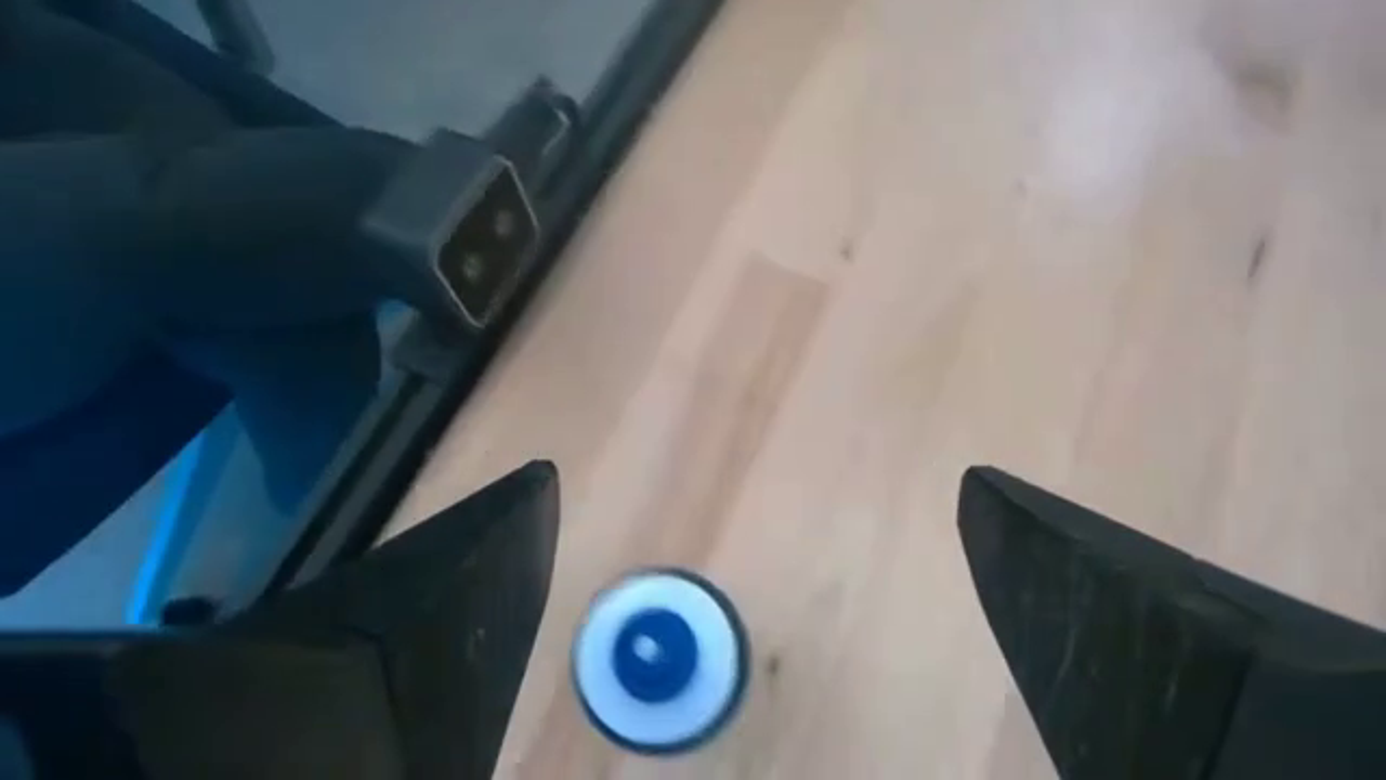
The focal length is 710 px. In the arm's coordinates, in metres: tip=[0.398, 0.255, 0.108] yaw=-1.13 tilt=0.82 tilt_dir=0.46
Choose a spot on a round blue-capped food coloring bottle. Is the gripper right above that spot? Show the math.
Round blue-capped food coloring bottle: pixel (661, 659)
Spot straight below the gripper: (732, 616)
Gap right in the picture ≈ -0.015 m
Gap up in the picture ≈ -0.020 m
Picture right, in the arm's axes = (cos(yaw), sin(yaw)) = (cos(-1.13), sin(-1.13)) = (0.427, -0.904)
Picture up, in the arm's axes = (-sin(yaw), cos(yaw)) = (0.904, 0.427)
Move = gap right × picture right + gap up × picture up = -0.015 × (0.427, -0.904) + (-0.020) × (0.904, 0.427) = (-0.024, 0.005) m
Goal = tip + move = (0.398, 0.255) + (-0.024, 0.005) = (0.374, 0.260) m
Length of the move = √((-0.024)² + 0.005²) = 0.025 m
Lined up (within 0.02 m)? 0.025 ≥ 0.02, so no
